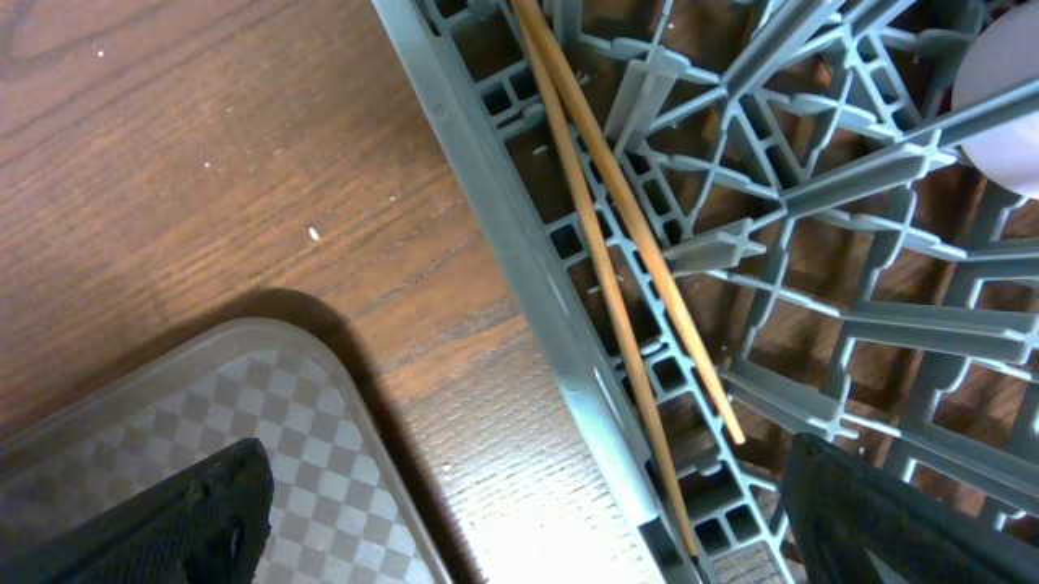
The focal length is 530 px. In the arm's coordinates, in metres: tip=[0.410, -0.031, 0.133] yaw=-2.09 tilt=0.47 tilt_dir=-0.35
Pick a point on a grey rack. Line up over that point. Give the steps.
Grey rack: pixel (802, 26)
Spot straight below the gripper: (544, 378)
Gap right in the image ≈ 0.080 m
Gap up in the image ≈ 0.117 m
Image right, in the arm's axes = (cos(yaw), sin(yaw)) = (cos(-2.09), sin(-2.09)) = (-0.496, -0.868)
Image up, in the arm's axes = (-sin(yaw), cos(yaw)) = (0.868, -0.496)
Move = gap right × image right + gap up × image up = 0.080 × (-0.496, -0.868) + 0.117 × (0.868, -0.496) = (0.062, -0.127) m
Target = tip + move = (0.410, -0.031) + (0.062, -0.127) = (0.472, -0.158) m
Distance to move = √(0.062² + (-0.127)²) = 0.141 m
Lined up to begin with (within 0.02 m)? 0.141 ≥ 0.02, so no
